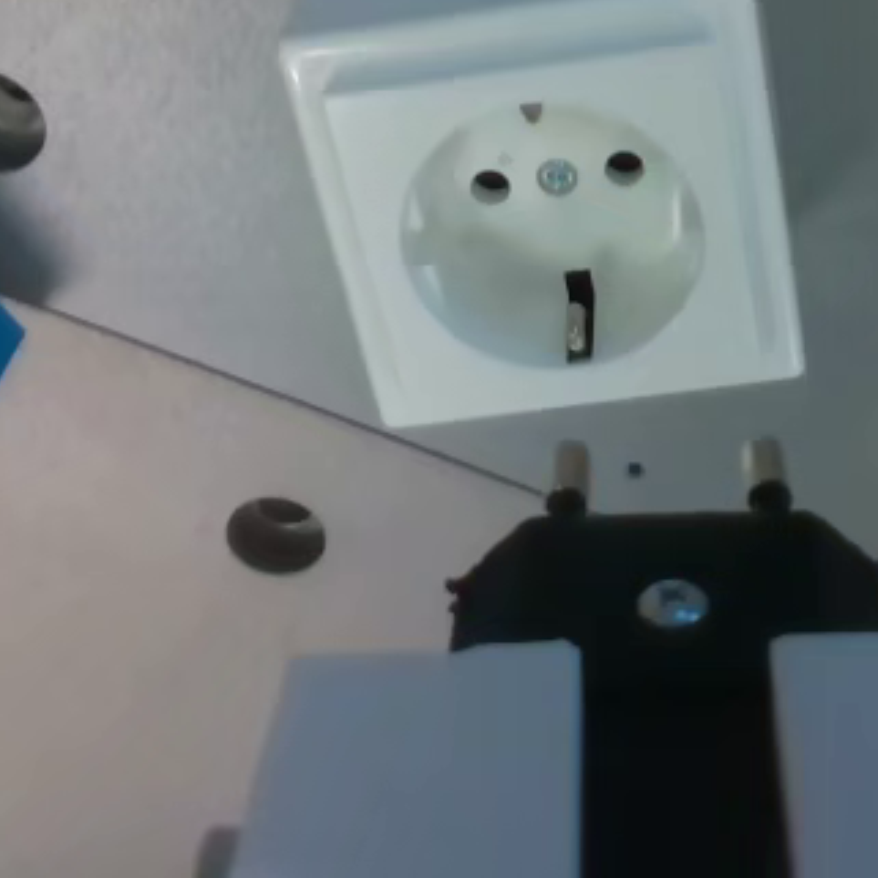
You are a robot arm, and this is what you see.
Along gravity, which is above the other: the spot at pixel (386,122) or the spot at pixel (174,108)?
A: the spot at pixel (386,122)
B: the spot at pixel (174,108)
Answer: A
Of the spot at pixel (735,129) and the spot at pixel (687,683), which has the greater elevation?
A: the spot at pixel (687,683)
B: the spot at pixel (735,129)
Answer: A
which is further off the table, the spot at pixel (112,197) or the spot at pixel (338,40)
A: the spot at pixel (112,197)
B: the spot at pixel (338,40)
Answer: B
